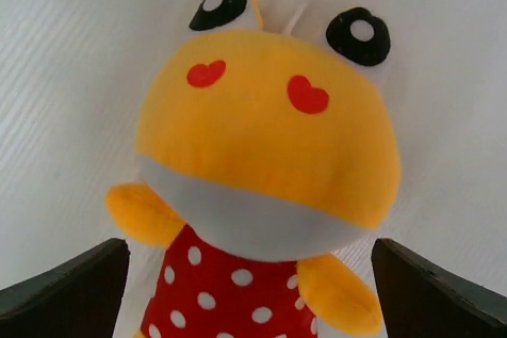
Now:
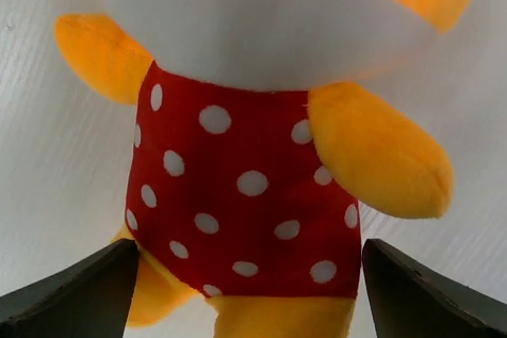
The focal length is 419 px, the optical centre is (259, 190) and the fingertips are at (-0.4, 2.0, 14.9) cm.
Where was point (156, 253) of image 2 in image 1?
out of view
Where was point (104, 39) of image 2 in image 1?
[149, 207]
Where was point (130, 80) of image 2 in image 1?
[165, 235]
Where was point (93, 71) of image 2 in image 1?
[136, 228]
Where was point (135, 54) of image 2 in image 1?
[170, 217]
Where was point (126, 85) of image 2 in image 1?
[161, 238]
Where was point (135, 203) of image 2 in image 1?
[162, 322]
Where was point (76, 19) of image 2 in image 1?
[126, 191]
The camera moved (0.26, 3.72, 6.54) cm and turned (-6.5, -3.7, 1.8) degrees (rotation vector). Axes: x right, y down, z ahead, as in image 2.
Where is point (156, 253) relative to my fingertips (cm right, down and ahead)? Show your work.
In image 1: out of view, so can't triangulate
Depth by eye ≈ 13.3 cm
Right of the camera = (x − centre x) × depth / focal length = (156 − 259) × 13.3 / 419 = -3.3 cm
Down from the camera = (y − centre y) × depth / focal length = (253 − 190) × 13.3 / 419 = 2.0 cm
From the fingertips = (right, down, depth) − fingertips = (-3.3, 2.0, 13.3) − (-0.4, 2.0, 14.9) = (-2.9, 0.0, -1.6) cm
Between the fingers? maybe
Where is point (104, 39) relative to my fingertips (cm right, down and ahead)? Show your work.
In image 1: (149, 207)
Lens distortion: small
Corrected for the turn = (149, 207) rotated by (6.5, 3.7, -1.8) degrees = (177, 162)
Disparity in y = 162 − 39 = 123 px
Pixels from centre = 162 − 190 = -28 px
Depth = (focal length × move down − pixels from centre × move ahead) / disparity = (419 × 3.72 − (-28) × 6.54) / 123 = (1558.68 − (-183.12)) / 123 = 1741.8 / 123 = 14.2 cm
Right of the camera = (x − centre x) × depth / focal length = (104 − 259) × 14.2 / 419 = -5.3 cm
Down from the camera = (y − centre y) × depth / focal length = (39 − 190) × 14.2 / 419 = -5.1 cm
From the fingertips = (right, down, depth) − fingertips = (-5.3, -5.1, 14.2) − (-0.4, 2.0, 14.9) = (-4.9, -7.1, -0.7) cm
Between the fingers? no
